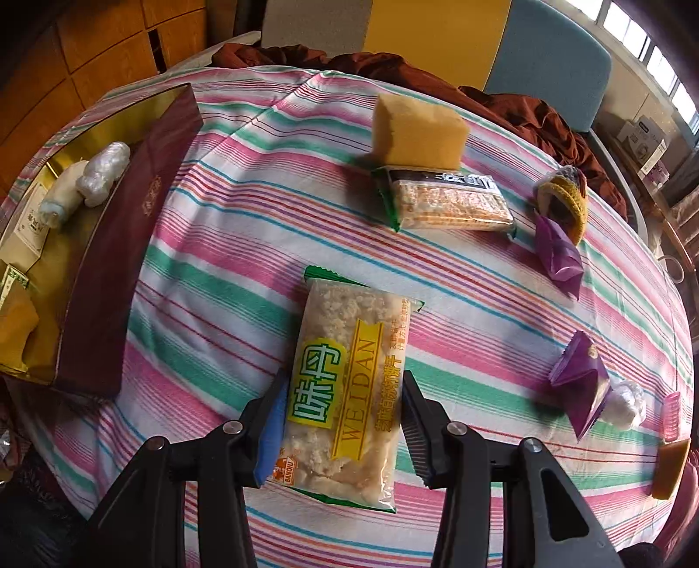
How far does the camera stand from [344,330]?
0.375 feet

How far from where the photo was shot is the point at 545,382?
0.447 feet

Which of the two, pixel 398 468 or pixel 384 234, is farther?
pixel 384 234

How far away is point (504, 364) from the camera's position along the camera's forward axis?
139mm

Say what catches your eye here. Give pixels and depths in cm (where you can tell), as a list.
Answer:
- clear packet (344,389)
- striped bedsheet (226,245): 15.0 cm

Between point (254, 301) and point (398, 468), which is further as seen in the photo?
point (254, 301)

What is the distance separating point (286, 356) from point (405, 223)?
0.337 ft

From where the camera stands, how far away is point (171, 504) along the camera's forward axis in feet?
0.15

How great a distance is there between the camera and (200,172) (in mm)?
172

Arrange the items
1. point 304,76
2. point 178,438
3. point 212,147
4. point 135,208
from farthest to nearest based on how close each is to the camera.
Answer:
point 304,76 > point 212,147 > point 135,208 > point 178,438

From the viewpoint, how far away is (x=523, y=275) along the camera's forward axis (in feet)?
0.55

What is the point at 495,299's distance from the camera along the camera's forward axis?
0.509ft

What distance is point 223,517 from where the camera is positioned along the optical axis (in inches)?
1.66

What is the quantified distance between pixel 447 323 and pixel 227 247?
0.14 m

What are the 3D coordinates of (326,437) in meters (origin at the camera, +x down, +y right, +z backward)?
(0.053, -0.007, -0.097)

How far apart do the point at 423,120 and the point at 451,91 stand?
0.23m

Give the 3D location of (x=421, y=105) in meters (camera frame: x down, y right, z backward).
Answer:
(-0.138, 0.054, -0.144)
